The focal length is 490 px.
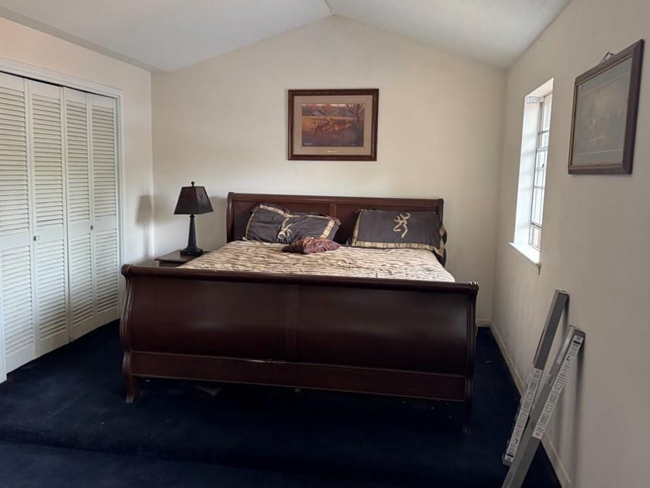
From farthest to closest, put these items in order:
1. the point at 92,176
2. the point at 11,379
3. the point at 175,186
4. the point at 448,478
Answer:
the point at 175,186
the point at 92,176
the point at 11,379
the point at 448,478

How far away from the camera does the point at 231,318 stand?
2.50 meters

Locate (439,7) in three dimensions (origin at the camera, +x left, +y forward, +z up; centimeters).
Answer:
(-71, 299, 146)

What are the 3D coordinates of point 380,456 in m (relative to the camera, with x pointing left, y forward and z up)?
(-0.25, 2.20, -0.95)

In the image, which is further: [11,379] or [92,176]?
[92,176]

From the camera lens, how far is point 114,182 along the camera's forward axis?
4.03 m

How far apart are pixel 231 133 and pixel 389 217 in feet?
5.38

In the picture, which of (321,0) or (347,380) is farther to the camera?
(321,0)

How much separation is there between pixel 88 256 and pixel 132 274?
1423 mm

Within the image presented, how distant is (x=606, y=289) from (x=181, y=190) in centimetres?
339

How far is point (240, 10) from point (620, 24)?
2.66m

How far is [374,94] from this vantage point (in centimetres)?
414

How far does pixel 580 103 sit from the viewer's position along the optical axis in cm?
204

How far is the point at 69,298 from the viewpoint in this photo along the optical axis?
3.56 m

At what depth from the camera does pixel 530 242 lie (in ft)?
11.1

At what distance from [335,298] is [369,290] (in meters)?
0.17

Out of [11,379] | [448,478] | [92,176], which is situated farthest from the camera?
[92,176]

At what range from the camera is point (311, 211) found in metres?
4.28

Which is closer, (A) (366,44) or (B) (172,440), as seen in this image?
(B) (172,440)

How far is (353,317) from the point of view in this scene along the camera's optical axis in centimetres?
242

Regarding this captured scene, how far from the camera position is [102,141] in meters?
3.84

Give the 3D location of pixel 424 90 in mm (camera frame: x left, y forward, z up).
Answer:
(-839, 4086, 1295)

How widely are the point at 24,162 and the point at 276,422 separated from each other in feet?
7.41
